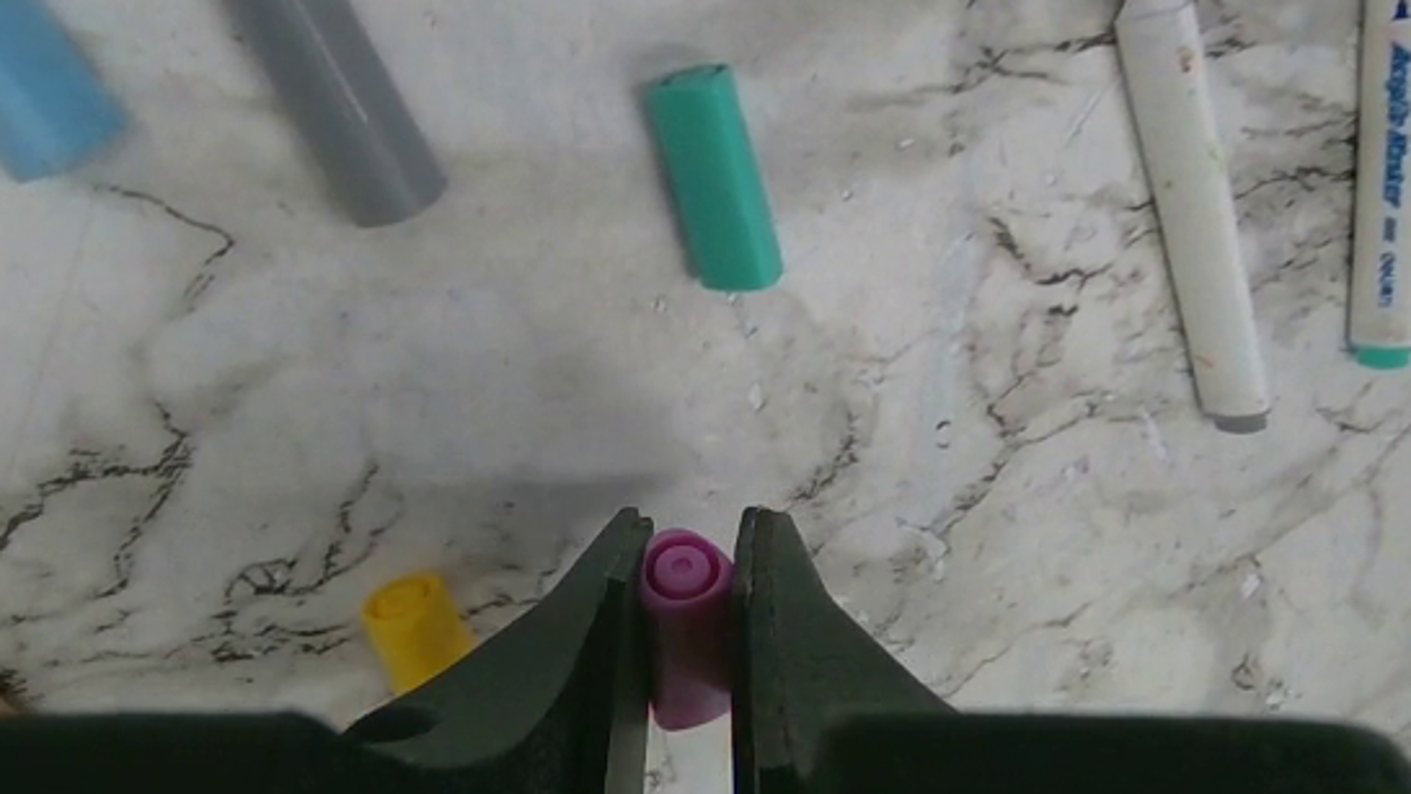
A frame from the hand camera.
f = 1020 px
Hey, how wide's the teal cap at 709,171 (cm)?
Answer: 1.4
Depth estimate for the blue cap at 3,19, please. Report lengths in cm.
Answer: 10.1
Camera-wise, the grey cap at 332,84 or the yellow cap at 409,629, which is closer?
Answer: grey cap
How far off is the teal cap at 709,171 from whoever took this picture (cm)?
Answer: 14.1
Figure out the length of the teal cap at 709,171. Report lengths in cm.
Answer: 3.2
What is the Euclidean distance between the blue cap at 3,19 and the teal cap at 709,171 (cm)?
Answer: 8.1
